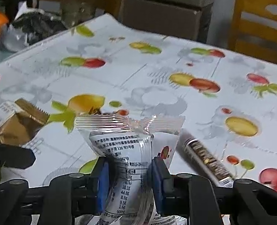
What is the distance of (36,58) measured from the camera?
1.791 ft

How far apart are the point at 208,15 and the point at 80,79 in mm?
1120

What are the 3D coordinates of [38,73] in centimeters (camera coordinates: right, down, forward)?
(-19.0, -7.2, 48.9)

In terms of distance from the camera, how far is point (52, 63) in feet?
1.754

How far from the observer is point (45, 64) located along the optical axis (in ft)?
1.741

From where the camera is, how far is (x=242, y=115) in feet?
1.435

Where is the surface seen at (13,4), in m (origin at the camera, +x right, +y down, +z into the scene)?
(-0.339, -0.287, 0.638)

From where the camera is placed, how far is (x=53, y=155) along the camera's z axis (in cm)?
31.1

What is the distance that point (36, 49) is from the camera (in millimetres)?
560

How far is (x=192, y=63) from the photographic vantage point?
0.613m

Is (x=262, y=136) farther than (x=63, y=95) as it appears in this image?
No

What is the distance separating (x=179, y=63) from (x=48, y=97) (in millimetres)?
313

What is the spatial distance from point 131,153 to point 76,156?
20.0cm

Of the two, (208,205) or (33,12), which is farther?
(33,12)

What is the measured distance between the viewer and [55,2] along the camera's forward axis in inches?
36.76

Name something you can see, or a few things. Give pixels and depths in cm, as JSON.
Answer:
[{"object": "printed label", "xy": [129, 140], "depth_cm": 13.3}]

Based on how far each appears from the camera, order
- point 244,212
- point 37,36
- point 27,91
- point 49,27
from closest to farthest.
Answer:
point 244,212 → point 27,91 → point 37,36 → point 49,27

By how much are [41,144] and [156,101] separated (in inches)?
7.94
